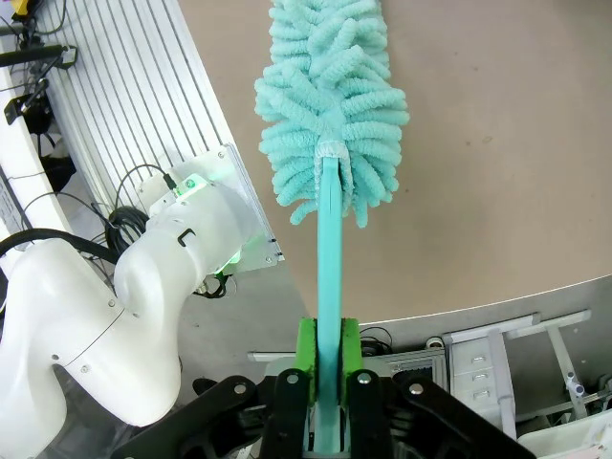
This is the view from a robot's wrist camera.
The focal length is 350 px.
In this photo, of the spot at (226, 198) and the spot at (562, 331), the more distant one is the spot at (562, 331).
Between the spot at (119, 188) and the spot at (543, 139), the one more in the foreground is the spot at (543, 139).
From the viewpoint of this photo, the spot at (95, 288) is 12.6 in away.
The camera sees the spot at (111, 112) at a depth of 24.0 in.
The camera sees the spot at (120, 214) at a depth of 27.7 in.
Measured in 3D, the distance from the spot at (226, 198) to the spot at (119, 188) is 12.3 in.
